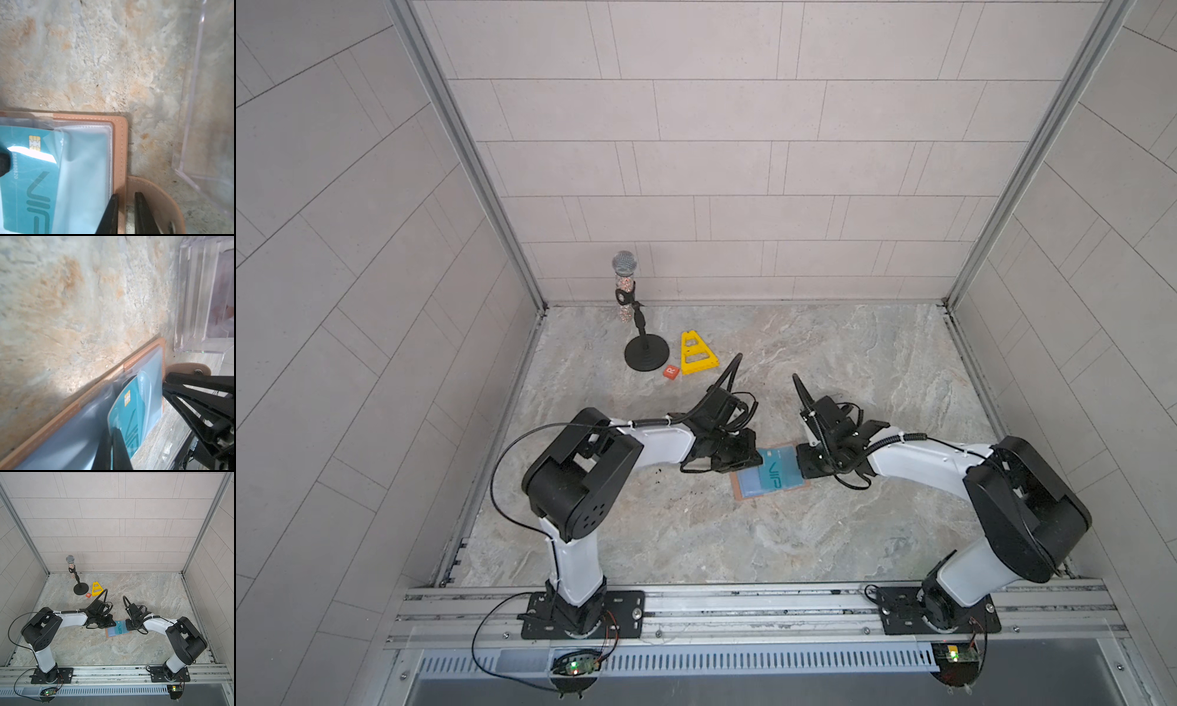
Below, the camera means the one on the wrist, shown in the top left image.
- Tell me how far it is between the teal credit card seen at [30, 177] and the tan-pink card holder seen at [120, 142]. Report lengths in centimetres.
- Somewhere around 7.7 centimetres.
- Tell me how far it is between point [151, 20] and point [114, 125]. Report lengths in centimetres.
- Somewhere around 7.0 centimetres.
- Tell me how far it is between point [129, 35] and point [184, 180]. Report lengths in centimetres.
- Somewhere around 10.2 centimetres.
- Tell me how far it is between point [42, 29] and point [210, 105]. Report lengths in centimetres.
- Somewhere around 13.3 centimetres.
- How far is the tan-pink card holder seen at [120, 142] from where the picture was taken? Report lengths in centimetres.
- Roughly 9.3 centimetres from the viewpoint.
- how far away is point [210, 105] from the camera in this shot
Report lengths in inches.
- 3.2 inches or so.
